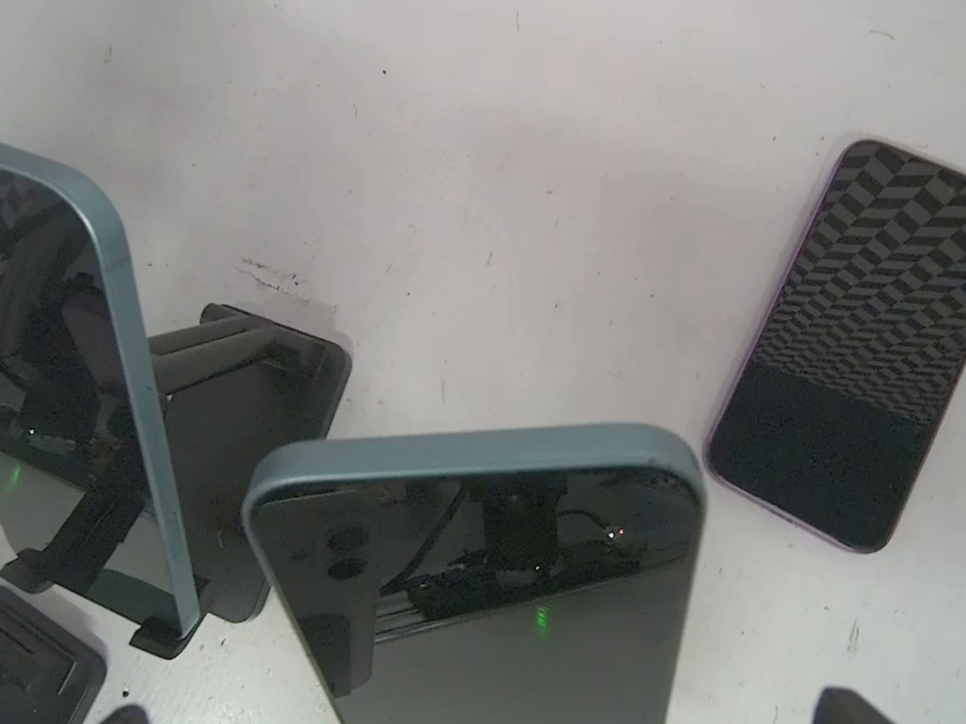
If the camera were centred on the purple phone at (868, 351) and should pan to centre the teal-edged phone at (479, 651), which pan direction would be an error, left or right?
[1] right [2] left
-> 1
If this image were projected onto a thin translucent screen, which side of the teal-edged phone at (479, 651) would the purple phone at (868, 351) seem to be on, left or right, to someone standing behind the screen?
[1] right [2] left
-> 2
